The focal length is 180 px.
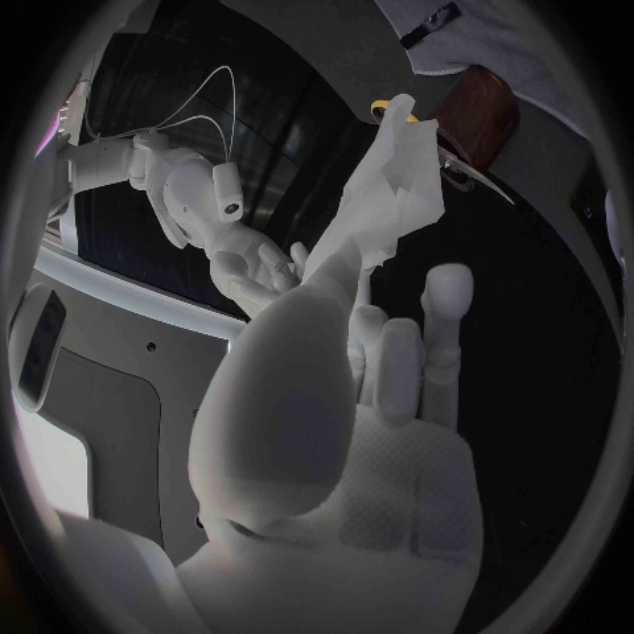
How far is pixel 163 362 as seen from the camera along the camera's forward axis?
3.051 feet

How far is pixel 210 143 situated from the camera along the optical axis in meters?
0.708

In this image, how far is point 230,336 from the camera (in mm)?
1334

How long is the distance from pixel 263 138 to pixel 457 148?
3.585 ft

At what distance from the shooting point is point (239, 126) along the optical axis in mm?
729

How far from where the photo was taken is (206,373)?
3.577ft

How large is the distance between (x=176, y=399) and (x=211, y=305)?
663 millimetres

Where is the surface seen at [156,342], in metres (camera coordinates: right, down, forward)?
(-1.124, 0.131, 0.943)

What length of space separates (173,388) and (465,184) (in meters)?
1.432

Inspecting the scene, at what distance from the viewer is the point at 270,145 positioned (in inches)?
33.52

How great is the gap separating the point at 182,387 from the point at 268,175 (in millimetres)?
1215

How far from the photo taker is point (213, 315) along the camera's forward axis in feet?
4.304

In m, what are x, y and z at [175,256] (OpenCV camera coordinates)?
(-1.010, -0.349, 1.000)

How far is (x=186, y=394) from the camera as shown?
949mm

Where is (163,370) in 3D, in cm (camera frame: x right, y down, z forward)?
(-103.3, 27.2, 91.3)

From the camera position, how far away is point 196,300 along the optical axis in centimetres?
125.7
